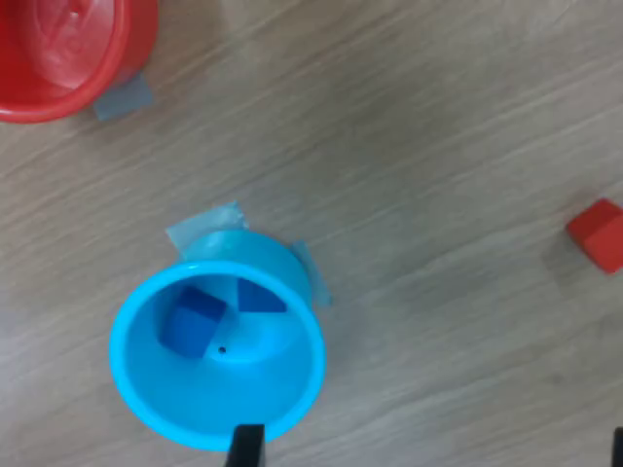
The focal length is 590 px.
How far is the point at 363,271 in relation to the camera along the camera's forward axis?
340mm

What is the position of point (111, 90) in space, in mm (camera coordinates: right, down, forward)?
(-103, -75, 310)

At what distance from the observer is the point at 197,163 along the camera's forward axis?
0.322 meters

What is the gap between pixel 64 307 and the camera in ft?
1.154

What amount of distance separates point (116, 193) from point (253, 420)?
0.469ft

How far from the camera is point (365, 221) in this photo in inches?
13.00

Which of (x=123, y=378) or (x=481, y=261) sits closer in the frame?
(x=123, y=378)

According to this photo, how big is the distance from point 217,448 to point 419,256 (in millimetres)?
148

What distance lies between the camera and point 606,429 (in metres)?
0.370

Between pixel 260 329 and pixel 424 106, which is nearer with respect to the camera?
pixel 424 106

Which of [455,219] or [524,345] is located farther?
[524,345]

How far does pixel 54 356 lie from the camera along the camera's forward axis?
363mm

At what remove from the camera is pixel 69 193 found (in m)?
0.329

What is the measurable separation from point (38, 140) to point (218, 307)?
0.429 feet

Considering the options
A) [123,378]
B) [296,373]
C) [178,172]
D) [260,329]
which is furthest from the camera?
[260,329]

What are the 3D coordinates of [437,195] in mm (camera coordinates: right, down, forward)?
(69, -22, 324)

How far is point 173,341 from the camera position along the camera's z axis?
1.052ft

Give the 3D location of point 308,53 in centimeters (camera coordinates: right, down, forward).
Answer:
(-0.1, -9.2, 30.2)

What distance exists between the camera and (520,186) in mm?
322

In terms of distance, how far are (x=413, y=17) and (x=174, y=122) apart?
5.22 inches

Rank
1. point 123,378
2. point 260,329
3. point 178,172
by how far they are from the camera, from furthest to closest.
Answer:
point 260,329 → point 178,172 → point 123,378

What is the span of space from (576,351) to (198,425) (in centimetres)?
22.1
